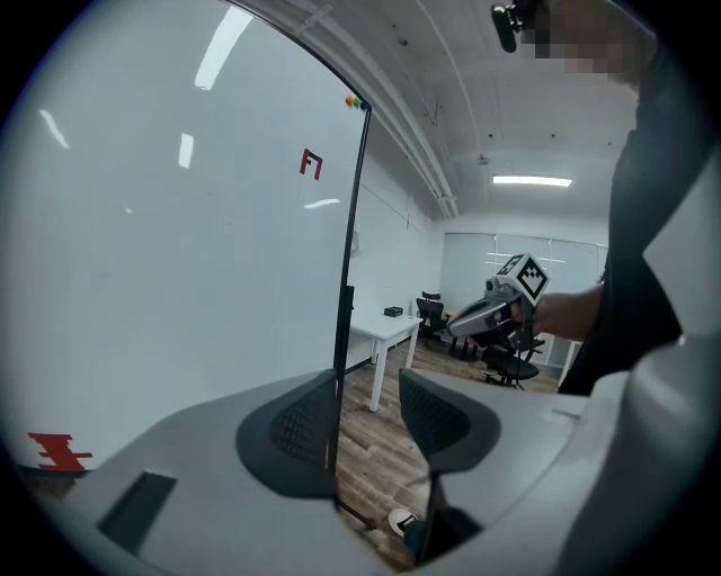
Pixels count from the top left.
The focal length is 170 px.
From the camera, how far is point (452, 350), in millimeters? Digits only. 2871
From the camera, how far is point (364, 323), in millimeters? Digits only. 1558
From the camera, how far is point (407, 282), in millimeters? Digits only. 2828
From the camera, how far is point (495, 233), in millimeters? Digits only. 2879
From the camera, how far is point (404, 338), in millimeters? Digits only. 3184
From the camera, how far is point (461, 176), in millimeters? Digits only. 2864
